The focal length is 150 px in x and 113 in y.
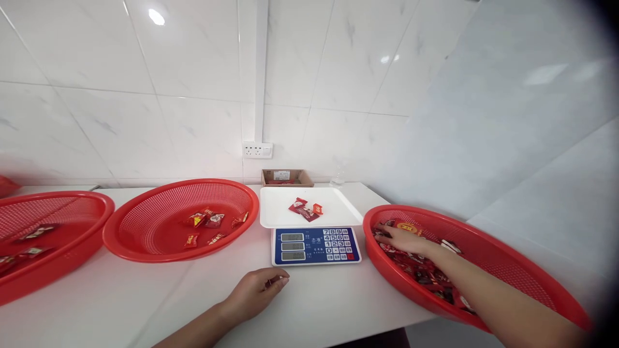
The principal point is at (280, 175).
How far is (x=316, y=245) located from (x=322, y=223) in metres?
0.072

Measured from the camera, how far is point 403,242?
0.343 metres

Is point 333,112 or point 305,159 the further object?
point 305,159

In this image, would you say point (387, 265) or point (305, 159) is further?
point (305, 159)

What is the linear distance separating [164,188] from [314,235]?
1.508 ft

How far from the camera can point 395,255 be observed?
1.325ft

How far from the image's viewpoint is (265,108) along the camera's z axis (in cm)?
53.6

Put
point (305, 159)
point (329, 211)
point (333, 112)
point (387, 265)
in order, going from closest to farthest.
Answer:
point (387, 265), point (329, 211), point (333, 112), point (305, 159)

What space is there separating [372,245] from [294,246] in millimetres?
182

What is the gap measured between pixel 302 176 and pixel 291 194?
22.5 cm

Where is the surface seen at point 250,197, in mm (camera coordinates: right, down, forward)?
(-93, 90, 468)

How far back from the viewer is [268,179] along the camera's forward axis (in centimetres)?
73.3

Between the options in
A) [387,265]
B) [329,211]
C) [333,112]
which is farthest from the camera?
[333,112]

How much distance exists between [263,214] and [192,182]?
0.825ft

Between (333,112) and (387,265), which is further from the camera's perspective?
(333,112)

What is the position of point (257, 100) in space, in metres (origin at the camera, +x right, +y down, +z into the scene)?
(-0.078, -0.328, 0.507)

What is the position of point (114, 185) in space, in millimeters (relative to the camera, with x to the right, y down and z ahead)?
(-739, 62, 677)

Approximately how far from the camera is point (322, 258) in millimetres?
387

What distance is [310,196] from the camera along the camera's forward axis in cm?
53.4

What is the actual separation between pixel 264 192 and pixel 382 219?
15.74 inches

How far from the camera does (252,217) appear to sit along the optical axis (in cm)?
39.6

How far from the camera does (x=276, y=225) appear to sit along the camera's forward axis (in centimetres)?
39.5

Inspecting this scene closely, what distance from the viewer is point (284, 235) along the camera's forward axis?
15.97 inches
